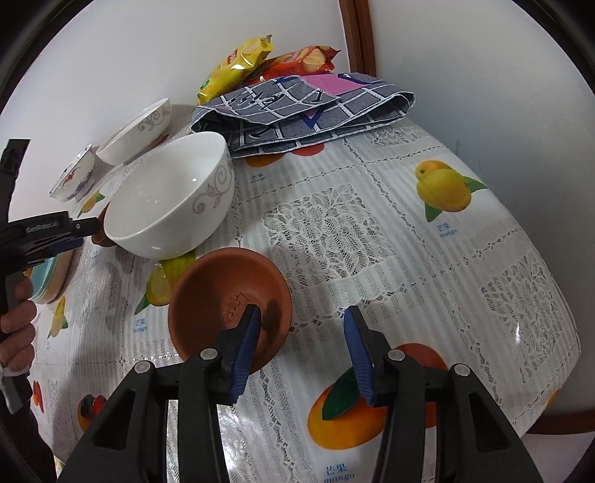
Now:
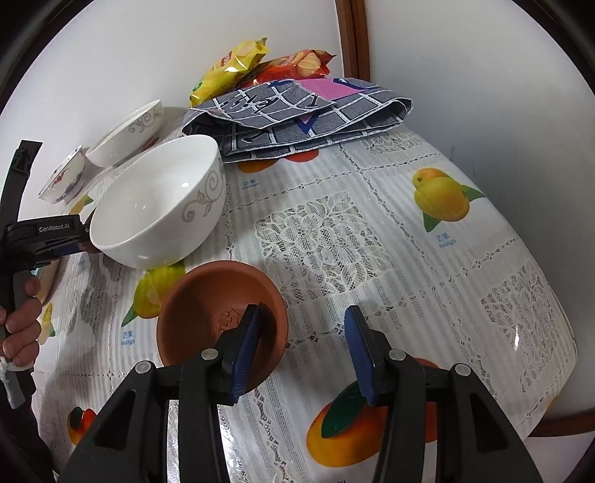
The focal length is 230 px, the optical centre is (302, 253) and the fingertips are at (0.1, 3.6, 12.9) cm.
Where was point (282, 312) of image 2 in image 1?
[286, 297]
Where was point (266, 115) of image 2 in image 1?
[272, 111]
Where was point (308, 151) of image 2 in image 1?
[314, 145]
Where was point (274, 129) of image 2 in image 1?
[280, 124]
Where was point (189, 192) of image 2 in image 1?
[198, 186]
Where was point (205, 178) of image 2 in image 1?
[214, 173]
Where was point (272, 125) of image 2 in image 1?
[278, 121]
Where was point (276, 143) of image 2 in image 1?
[282, 138]
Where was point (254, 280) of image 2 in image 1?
[261, 267]
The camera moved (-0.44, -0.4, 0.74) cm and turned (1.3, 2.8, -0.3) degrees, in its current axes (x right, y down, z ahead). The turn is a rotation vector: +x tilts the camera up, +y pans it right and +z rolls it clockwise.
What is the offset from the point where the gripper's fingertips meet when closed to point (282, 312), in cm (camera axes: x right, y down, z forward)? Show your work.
In image 1: (286, 297)
Lens distortion: too large to triangulate
Depth ≈ 10.1 cm
Right of the camera = (x - centre x) · depth / focal length = (282 - 302) · 10.1 / 230 = -0.9 cm
Down from the camera = (y - centre y) · depth / focal length = (312 - 253) · 10.1 / 230 = 2.6 cm
Offset = (right, down, depth) - fingertips = (-0.9, 2.6, 10.1) - (0.1, 3.6, 12.9) = (-1.0, -1.0, -2.8) cm
Would closing now pinch that exact spot? maybe
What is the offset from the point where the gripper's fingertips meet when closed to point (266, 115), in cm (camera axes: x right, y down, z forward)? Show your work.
In image 1: (272, 111)
Lens distortion: too large to triangulate
Depth ≈ 22.8 cm
Right of the camera ≈ -4.1 cm
Down from the camera ≈ -15.9 cm
Offset = (right, down, depth) - fingertips = (-4.1, -15.9, 22.8) - (0.1, 3.6, 12.9) = (-4.2, -19.5, 9.9) cm
Would closing now pinch that exact spot? no
